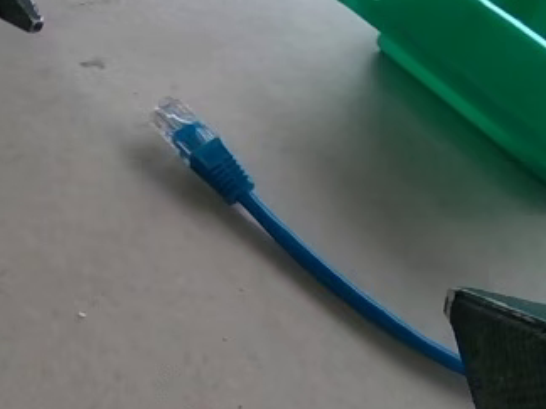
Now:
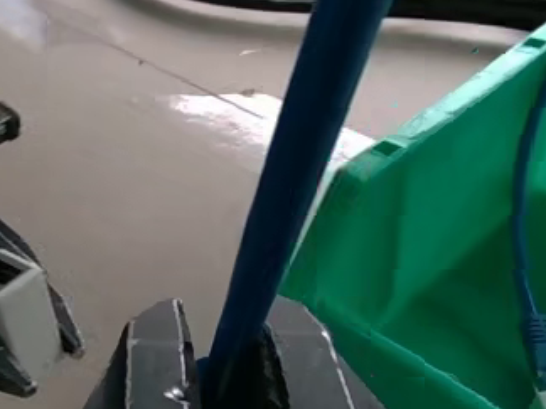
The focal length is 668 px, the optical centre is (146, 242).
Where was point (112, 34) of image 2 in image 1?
out of view
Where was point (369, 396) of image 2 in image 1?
on the gripper
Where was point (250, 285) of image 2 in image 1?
on the gripper
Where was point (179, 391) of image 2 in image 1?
on the gripper
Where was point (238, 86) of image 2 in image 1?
out of view
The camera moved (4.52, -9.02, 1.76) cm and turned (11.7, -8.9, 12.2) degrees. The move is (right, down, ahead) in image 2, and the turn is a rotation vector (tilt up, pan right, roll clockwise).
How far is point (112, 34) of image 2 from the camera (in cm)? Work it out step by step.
Match in image 1: out of view, so can't triangulate
Depth ≈ 50.1 cm
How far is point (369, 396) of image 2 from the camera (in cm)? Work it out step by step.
Match in image 1: it moves with the camera, so can't triangulate
Depth ≈ 7.1 cm
